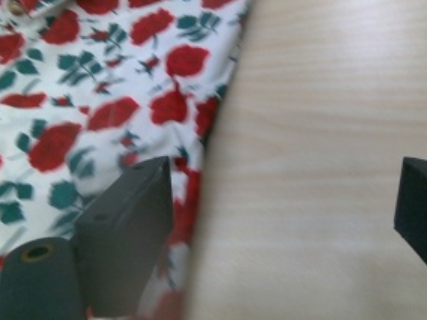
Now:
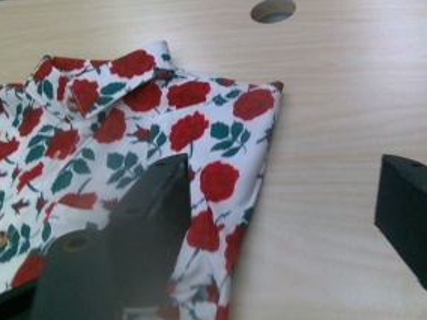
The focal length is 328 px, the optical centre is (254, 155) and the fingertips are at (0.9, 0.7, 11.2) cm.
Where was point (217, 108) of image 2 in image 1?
[183, 4]
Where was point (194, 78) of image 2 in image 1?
out of view
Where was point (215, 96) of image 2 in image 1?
out of view
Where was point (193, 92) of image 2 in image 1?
out of view
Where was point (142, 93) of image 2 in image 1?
out of view
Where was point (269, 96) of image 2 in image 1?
out of view
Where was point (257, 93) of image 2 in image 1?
out of view
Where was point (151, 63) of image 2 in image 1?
out of view
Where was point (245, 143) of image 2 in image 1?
[216, 27]
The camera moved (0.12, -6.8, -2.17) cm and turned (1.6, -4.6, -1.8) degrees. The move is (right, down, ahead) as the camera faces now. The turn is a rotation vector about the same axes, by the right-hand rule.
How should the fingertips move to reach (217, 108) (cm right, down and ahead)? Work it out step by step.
Same point in image 1: (183, 4)
Lens distortion: small
Corrected for the turn = (183, 4) rotated by (-1.6, 4.6, 1.8) degrees = (215, 15)
Shift in y = 15 - 108 = -93 px
Pixels from centre = 15 - 155 = -140 px
Depth = (focal length * move down - pixels from centre * move ahead) / shift = (328 * (-6.8) - (-140) * (-2.17)) / (-93) = (-2230.4 - 303.8) / (-93) = -2534.2 / (-93) = 27.2 cm
Right of the camera = (x - centre x) * depth / focal length = (217 - 254) * 27.2 / 328 = -3.1 cm
Down from the camera = (y - centre y) * depth / focal length = (108 - 155) * 27.2 / 328 = -3.9 cm
Offset = (right, down, depth) - fingertips = (-3.1, -3.9, 27.2) - (0.9, 0.7, 11.2) = (-4.0, -4.6, 16.0) cm
Between the fingers? no
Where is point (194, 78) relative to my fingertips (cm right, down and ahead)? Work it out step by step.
Same point in image 1: out of view, so can't triangulate
Depth by eye ~ 29.4 cm
Right of the camera = (x - centre x) * depth / focal length = (194 - 254) * 29.4 / 328 = -5.4 cm
Down from the camera = (y - centre y) * depth / focal length = (78 - 155) * 29.4 / 328 = -6.9 cm
Offset = (right, down, depth) - fingertips = (-5.4, -6.9, 29.4) - (0.9, 0.7, 11.2) = (-6.3, -7.6, 18.2) cm
Between the fingers? no
